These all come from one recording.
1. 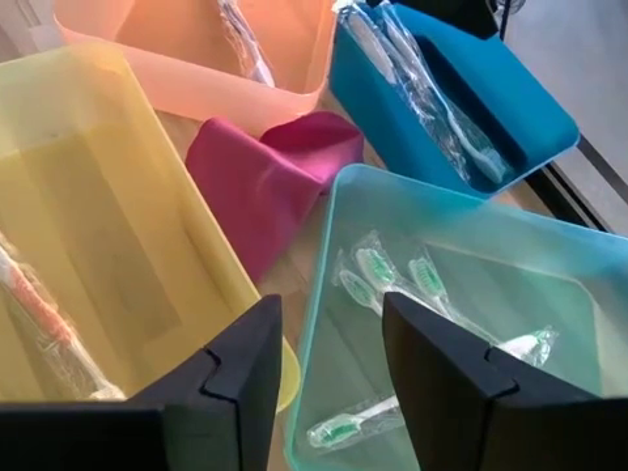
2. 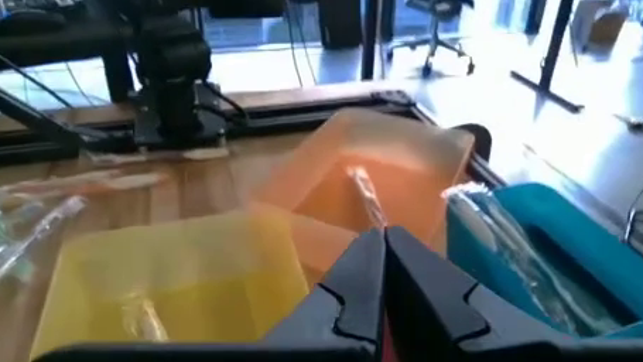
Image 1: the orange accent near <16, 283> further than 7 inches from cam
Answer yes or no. yes
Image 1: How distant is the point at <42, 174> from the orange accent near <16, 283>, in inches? It's about 3.3 inches.
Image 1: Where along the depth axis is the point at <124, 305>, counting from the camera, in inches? About 10.6 inches.
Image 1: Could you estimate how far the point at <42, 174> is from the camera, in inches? I'd say 11.4 inches.
